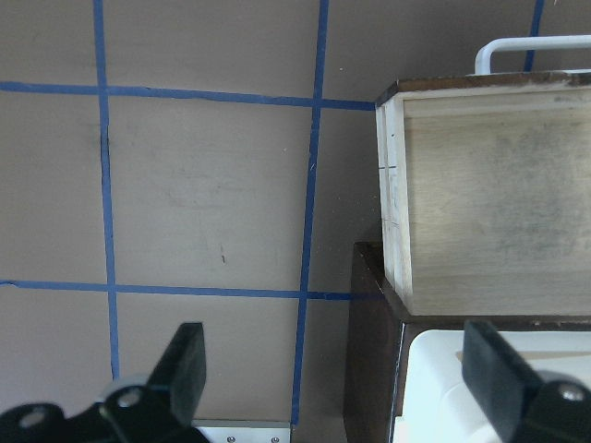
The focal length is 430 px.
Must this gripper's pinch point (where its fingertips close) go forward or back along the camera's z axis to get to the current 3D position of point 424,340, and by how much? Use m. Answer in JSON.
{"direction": "forward", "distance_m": 0.164}

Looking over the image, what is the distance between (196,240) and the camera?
525 mm

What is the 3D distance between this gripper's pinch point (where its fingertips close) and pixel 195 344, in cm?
5.2

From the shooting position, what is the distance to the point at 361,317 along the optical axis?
479 mm

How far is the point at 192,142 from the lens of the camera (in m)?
0.50

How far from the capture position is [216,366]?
0.57 metres

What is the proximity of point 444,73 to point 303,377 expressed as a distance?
0.42 m

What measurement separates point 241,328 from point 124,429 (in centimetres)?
47.9

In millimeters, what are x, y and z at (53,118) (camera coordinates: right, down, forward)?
(-281, -115, 484)

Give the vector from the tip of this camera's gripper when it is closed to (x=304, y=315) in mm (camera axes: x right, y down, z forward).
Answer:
(-10, 83, 395)

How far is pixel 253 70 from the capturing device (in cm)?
48.2

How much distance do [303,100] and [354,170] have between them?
10.0 centimetres

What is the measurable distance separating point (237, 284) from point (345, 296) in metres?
0.14

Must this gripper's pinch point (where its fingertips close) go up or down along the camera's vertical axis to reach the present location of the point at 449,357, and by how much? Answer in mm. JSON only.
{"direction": "down", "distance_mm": 56}

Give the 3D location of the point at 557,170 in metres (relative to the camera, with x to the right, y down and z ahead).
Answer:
(0.243, -0.048, 0.411)

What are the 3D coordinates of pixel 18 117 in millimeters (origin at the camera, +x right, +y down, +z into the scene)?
(-319, -115, 482)

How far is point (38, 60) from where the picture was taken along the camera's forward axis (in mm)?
469

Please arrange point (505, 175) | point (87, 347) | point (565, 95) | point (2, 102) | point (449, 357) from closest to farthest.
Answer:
point (449, 357) < point (565, 95) < point (505, 175) < point (2, 102) < point (87, 347)

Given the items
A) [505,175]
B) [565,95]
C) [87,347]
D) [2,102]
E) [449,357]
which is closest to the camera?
[449,357]

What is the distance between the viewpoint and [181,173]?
0.51 metres

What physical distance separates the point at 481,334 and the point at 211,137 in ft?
1.38

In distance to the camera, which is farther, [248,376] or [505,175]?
[248,376]

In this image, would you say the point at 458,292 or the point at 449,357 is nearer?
the point at 449,357

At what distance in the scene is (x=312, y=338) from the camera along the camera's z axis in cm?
56.3

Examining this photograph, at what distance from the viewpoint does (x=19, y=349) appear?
548 mm

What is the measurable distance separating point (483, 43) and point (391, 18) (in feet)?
0.36

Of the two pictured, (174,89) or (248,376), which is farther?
(248,376)
